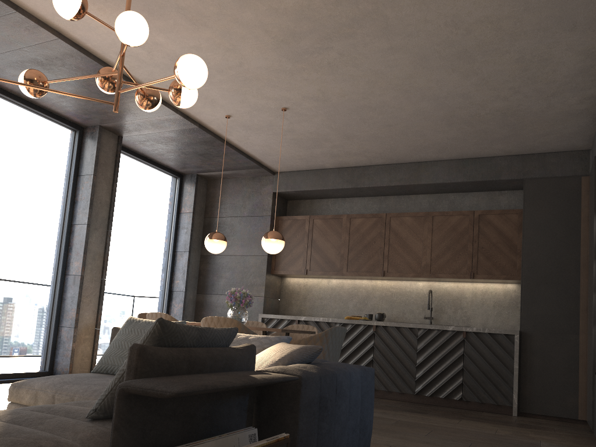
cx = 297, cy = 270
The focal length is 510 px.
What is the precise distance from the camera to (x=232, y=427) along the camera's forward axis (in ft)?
7.16

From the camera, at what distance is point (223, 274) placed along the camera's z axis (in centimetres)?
777

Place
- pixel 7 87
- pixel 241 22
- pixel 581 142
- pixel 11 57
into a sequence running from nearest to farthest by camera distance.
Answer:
pixel 241 22 < pixel 11 57 < pixel 7 87 < pixel 581 142

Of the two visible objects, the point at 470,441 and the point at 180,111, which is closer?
the point at 470,441

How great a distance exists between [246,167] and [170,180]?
126cm

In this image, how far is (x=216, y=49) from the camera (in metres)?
4.32

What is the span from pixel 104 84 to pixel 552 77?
362 centimetres

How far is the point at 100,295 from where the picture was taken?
6.19 m

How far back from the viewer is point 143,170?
23.7 feet

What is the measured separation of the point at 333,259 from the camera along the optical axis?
7176 millimetres

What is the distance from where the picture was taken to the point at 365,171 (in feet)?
23.0

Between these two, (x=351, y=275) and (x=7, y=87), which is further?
(x=351, y=275)

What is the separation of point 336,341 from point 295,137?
107 inches

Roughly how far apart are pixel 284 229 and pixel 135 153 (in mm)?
2319

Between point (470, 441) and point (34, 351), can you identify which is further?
point (34, 351)

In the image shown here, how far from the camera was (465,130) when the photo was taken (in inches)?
220

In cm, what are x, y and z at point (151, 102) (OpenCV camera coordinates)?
(-106, -122, 372)

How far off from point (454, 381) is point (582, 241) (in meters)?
2.13

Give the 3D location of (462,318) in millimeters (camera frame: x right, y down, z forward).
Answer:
(2131, 615, 6661)

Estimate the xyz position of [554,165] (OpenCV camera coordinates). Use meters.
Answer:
(2.99, -1.22, 5.98)

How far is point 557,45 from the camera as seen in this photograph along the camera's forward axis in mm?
3894

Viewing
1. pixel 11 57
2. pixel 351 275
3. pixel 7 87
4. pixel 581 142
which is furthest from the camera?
pixel 351 275

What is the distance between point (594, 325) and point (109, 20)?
201 inches
